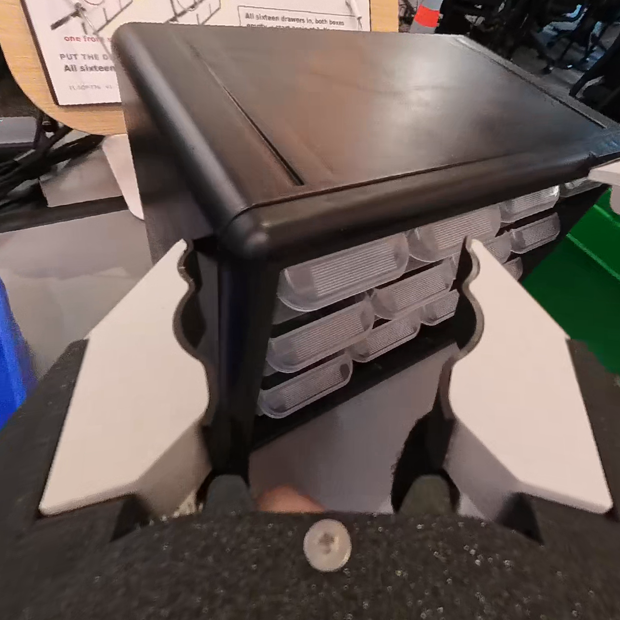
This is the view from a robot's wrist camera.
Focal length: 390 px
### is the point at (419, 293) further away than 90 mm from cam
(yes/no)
yes

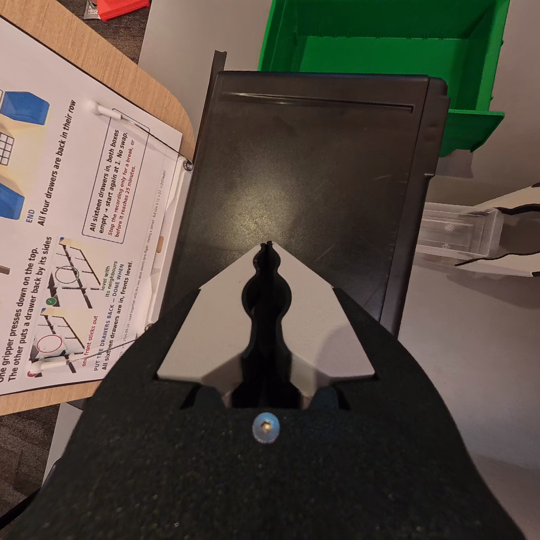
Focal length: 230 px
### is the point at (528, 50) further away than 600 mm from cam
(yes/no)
no

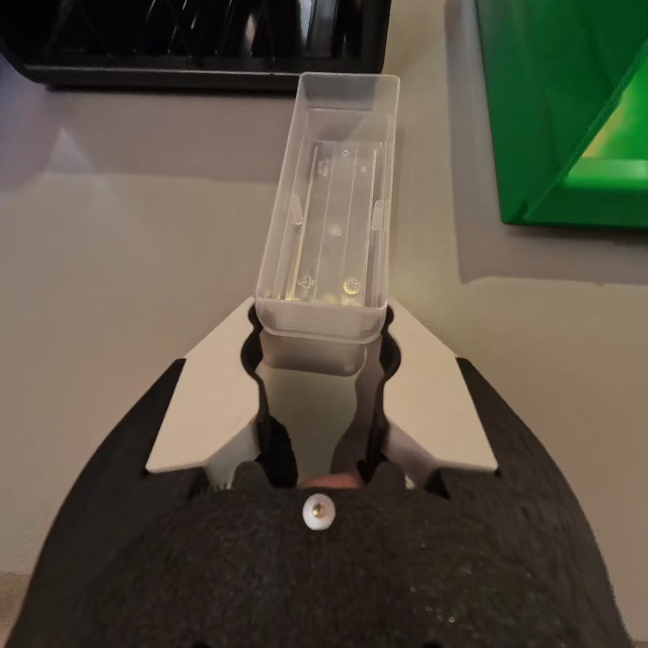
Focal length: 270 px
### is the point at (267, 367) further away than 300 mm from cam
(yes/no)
no

